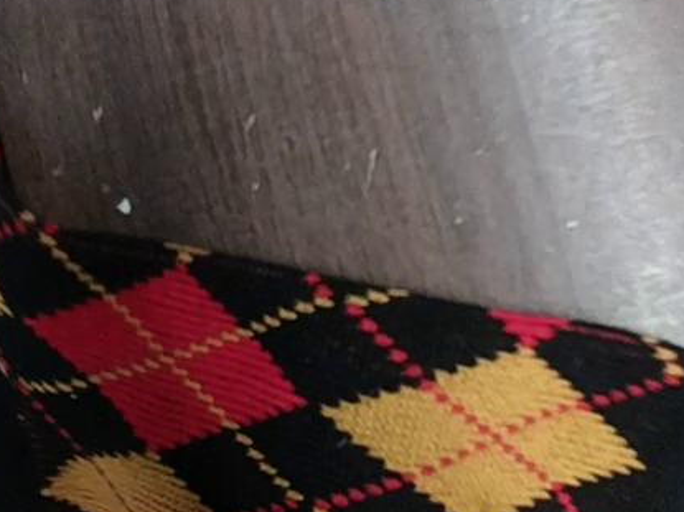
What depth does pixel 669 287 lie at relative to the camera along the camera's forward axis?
0.094m

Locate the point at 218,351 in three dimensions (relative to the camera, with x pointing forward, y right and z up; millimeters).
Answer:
(101, -23, -18)

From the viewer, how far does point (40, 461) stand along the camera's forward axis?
0.362ft

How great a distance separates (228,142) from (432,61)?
42mm

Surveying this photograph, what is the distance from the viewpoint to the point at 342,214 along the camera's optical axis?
10.3 centimetres

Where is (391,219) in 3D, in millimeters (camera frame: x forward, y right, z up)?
(102, 9, 7)

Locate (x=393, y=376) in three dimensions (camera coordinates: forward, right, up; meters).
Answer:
(0.097, 0.009, -0.021)

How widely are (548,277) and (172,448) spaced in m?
0.080

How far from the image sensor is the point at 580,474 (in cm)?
9.1

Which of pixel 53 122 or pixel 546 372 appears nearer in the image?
pixel 546 372

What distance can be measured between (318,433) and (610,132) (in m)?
0.079

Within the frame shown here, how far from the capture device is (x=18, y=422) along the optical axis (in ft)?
0.365

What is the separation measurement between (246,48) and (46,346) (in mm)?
75

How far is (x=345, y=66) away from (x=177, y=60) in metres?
0.036

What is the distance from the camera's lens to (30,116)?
0.376ft

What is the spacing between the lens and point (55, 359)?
0.107 m

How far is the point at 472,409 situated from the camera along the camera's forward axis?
9.4cm

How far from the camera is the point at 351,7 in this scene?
0.338 ft

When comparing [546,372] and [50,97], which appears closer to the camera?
[546,372]

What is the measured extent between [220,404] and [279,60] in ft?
0.221

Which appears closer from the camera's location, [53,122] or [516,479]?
[516,479]
